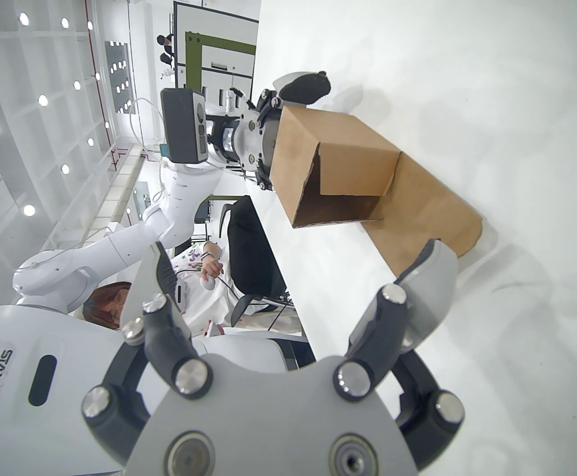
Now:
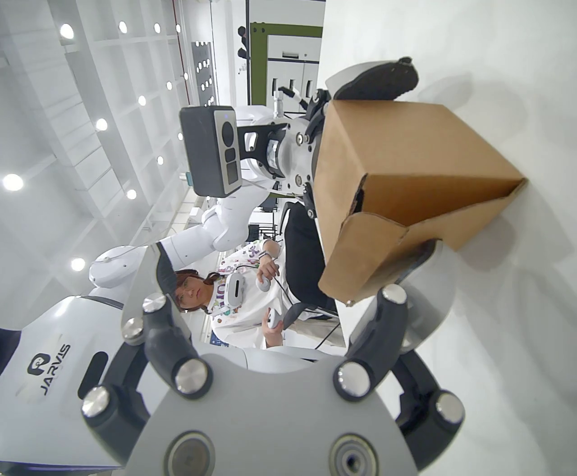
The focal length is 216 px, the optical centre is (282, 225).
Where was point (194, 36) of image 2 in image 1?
[108, 35]
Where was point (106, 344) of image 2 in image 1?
[52, 347]
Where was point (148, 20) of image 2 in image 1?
[54, 14]
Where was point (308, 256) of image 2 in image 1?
[252, 250]
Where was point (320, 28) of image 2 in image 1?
[251, 44]
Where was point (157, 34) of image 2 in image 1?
[64, 29]
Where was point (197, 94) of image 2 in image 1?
[111, 96]
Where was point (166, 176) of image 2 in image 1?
[73, 188]
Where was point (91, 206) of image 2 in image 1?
out of view
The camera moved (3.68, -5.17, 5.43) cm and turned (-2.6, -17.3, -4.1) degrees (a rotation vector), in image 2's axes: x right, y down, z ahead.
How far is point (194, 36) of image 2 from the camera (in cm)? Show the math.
Match in image 1: (108, 35)
Lens distortion: too large to triangulate
Estimated depth ≈ 579.5 cm
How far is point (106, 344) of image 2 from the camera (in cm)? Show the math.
Match in image 1: (52, 347)
Lens distortion: too large to triangulate
Estimated depth ≈ 33.7 cm
